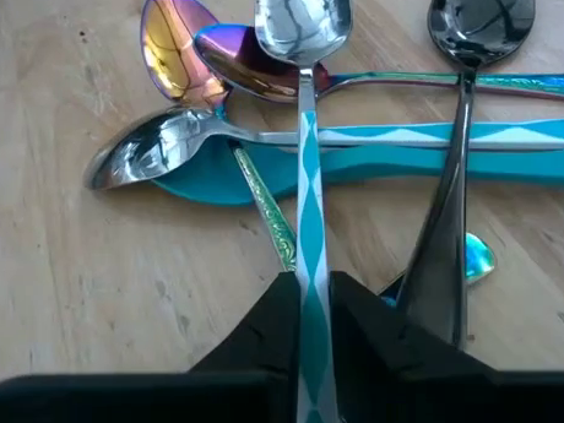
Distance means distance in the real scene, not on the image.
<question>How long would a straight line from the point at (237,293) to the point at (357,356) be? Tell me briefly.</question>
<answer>~59 mm</answer>
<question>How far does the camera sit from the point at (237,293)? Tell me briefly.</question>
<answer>About 126 mm from the camera.</answer>
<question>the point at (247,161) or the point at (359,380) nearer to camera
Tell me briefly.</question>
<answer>The point at (359,380).</answer>
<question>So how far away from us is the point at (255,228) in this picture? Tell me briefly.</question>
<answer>It's 136 mm away.</answer>
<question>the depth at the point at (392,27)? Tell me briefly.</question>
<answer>I'd estimate 173 mm.</answer>
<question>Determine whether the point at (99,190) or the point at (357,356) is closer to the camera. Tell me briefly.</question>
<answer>It looks like the point at (357,356) is nearer.</answer>
